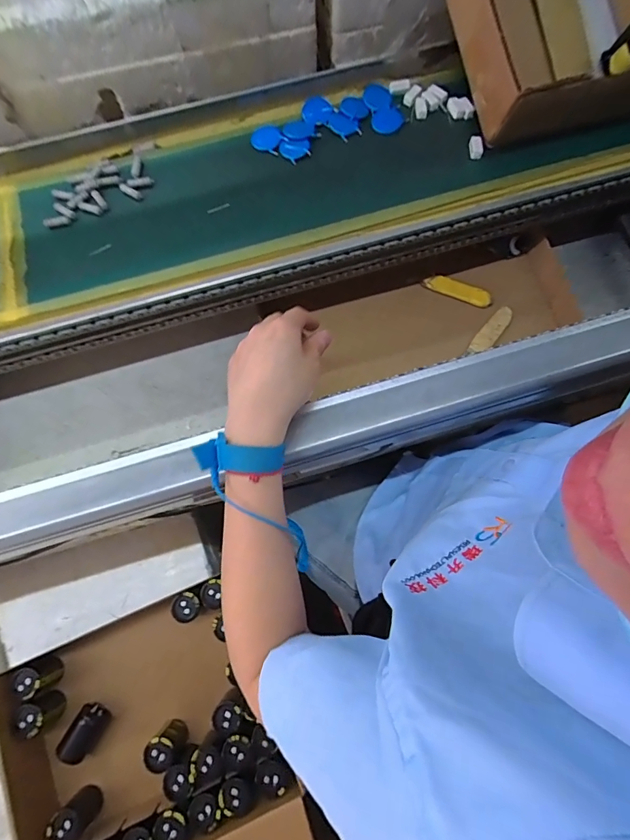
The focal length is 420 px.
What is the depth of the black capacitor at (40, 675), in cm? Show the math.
Endpoints: (11, 691), (62, 661)
Actual size ≈ 7.1 cm
Size in the image = √((62 - 11)² + (691 - 661)²) = 59 px
Depth = focal length · actual size / size in the image = 420 · 7.1 / 59 = 50.5 cm
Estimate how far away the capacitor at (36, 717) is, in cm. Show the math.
Endpoints: (13, 729), (66, 699)
Actual size ≈ 7.2 cm
Size in the image = √((66 - 13)² + (729 - 699)²) = 61 px
Depth = focal length · actual size / size in the image = 420 · 7.2 / 61 = 49.6 cm
